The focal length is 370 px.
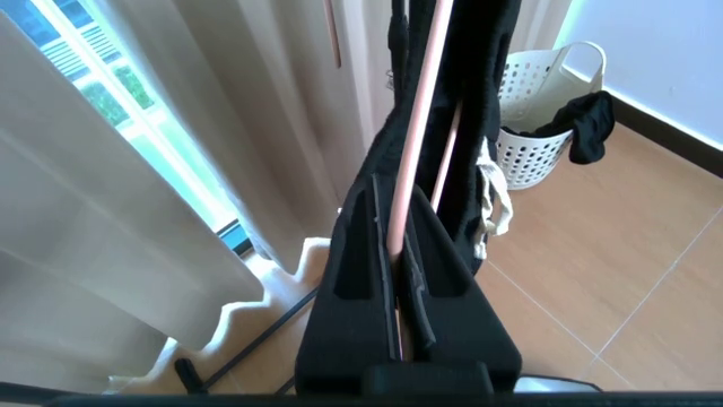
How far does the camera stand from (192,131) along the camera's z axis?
0.666 meters

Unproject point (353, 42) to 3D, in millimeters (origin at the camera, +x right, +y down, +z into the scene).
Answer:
(-9, -337, 774)

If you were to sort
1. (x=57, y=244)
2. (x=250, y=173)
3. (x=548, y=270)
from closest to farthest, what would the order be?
1. (x=57, y=244)
2. (x=250, y=173)
3. (x=548, y=270)

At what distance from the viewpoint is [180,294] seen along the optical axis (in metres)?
0.985

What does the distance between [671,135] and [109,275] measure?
69.41 inches

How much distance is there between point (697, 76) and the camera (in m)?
1.153

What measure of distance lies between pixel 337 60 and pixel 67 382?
1.025 m

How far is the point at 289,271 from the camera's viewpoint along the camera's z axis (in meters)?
1.198

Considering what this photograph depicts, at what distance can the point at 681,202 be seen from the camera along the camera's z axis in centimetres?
122.0

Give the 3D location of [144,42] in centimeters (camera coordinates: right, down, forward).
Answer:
(-31.0, -23.2, 53.1)

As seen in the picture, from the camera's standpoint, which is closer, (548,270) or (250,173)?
(250,173)

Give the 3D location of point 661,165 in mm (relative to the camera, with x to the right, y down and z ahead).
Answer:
(1093, -132, 1307)

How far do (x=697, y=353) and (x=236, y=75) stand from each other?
1350mm

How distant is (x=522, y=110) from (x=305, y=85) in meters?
0.959

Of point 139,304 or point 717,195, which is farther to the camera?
point 717,195

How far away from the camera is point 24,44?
0.466 meters

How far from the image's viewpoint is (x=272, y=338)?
114.7 cm

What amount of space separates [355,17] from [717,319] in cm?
126.4

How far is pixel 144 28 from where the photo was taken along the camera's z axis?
52.0 centimetres

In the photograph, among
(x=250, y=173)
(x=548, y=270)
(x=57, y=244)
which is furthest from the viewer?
(x=548, y=270)

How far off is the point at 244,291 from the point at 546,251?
3.182 ft

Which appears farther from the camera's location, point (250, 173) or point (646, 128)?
point (646, 128)

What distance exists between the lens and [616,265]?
1133 mm
